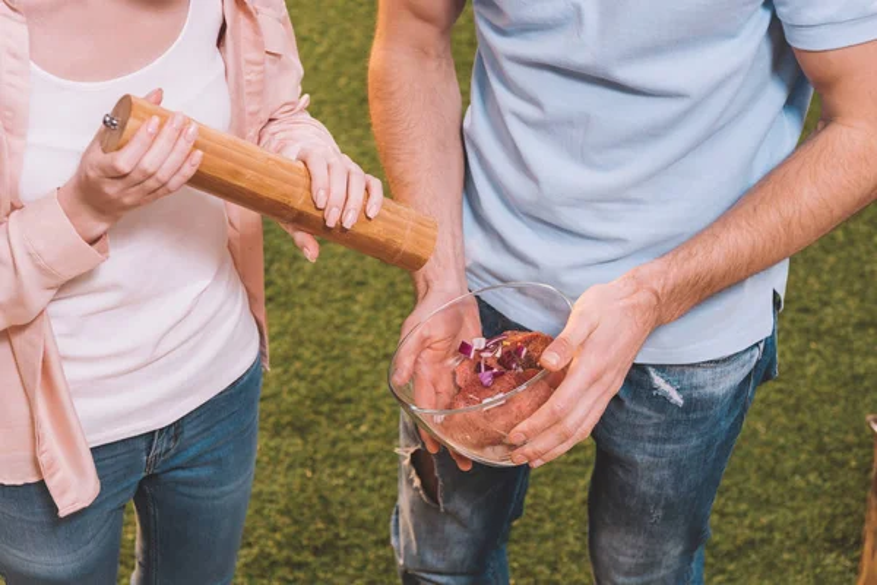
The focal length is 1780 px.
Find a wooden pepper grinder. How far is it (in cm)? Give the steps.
Pixel: (282, 189)
Endpoints: (107, 116), (431, 253)
Span in pixels = √((431 - 107)² + (253 - 116)²) = 352 px
True span ≈ 28.6 cm
Depth = focal length × true span / span in pixels = 1780 × 28.6 / 352 = 144.6 cm
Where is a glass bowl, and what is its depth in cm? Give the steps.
Pixel: (442, 378)
Endpoints: (431, 435), (532, 282)
Span in pixels = √((532 - 431)² + (435 - 282)²) = 183 px
True span ≈ 16.5 cm
Depth = focal length × true span / span in pixels = 1780 × 16.5 / 183 = 160.5 cm
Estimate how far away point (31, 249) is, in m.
1.46
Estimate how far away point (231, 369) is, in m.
1.70
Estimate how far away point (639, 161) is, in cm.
160.8
